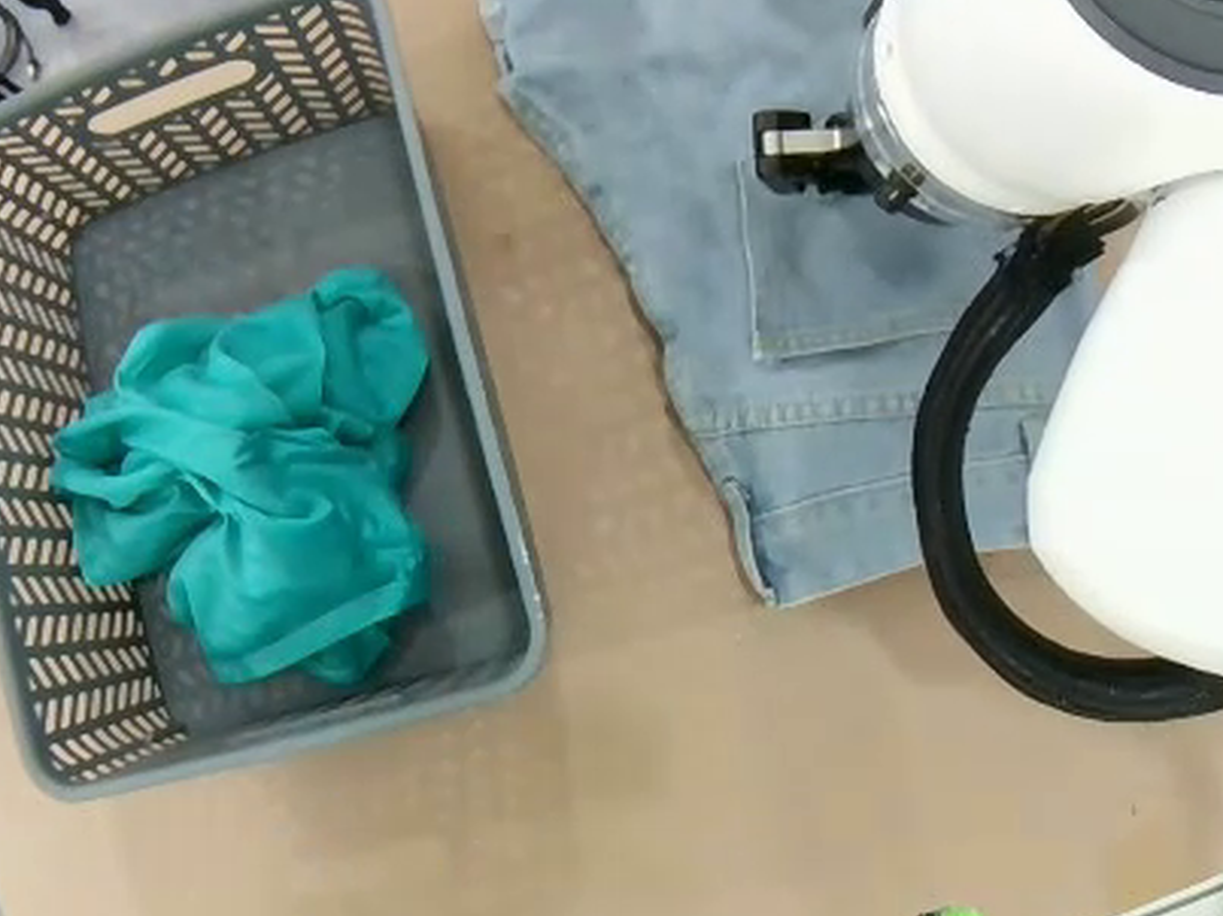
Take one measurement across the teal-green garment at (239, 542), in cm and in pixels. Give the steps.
Real size ≈ 16.1 cm
Edges: (239, 316), (239, 680)
Apparent size = 680 - 316 = 364 px
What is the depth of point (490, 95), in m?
0.517
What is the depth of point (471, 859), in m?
0.524
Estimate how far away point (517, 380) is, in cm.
51.8
